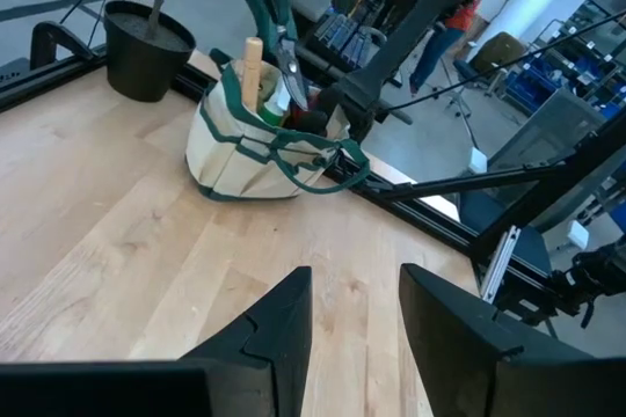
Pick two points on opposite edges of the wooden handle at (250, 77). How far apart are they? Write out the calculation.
True size ~ 7.0 cm
Endpoints: (248, 107), (255, 37)
Apparent size = sqrt((255 - 248)**2 + (107 - 37)**2) = 70 px
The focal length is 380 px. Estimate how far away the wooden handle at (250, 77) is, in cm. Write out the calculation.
Distance from the camera = focal length * true size / apparent size = 380 * 7.0 / 70 = 38.0 cm
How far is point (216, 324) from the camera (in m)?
0.370
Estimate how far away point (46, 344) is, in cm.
28.6
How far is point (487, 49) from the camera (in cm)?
502.6
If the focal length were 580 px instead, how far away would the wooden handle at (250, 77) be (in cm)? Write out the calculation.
Distance from the camera = focal length * true size / apparent size = 580 * 7.0 / 70 = 58.0 cm
